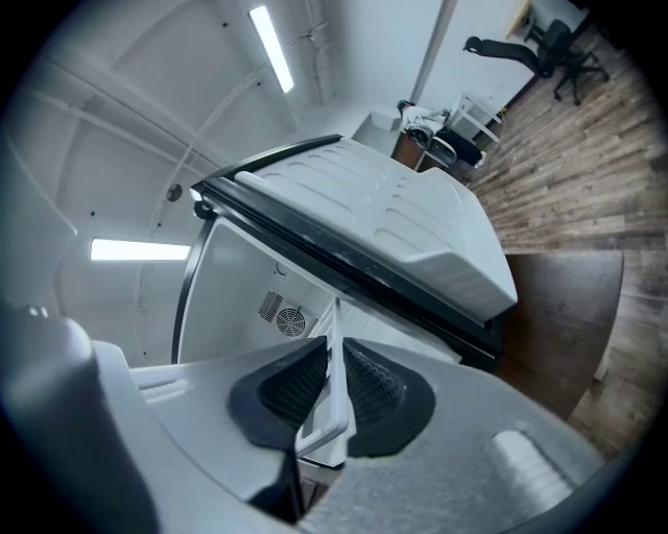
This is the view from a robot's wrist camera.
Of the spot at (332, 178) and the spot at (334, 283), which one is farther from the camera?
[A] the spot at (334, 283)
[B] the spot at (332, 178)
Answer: B
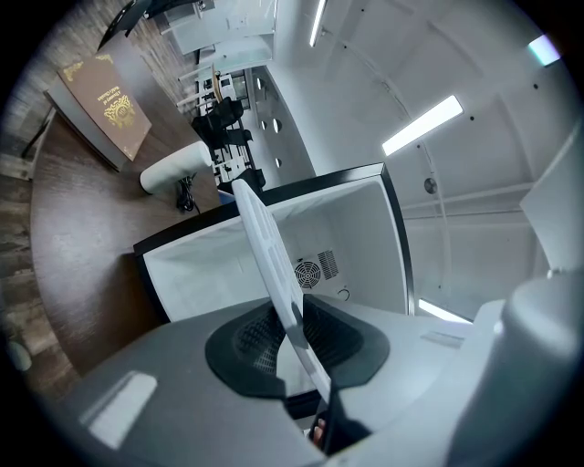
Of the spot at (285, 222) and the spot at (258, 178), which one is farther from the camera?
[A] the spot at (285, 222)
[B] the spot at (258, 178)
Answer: B
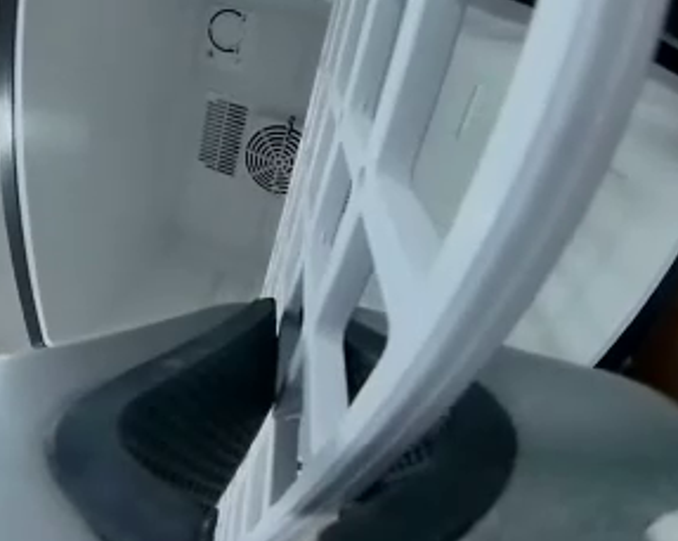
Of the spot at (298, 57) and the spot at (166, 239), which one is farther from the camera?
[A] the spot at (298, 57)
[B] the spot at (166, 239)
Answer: B
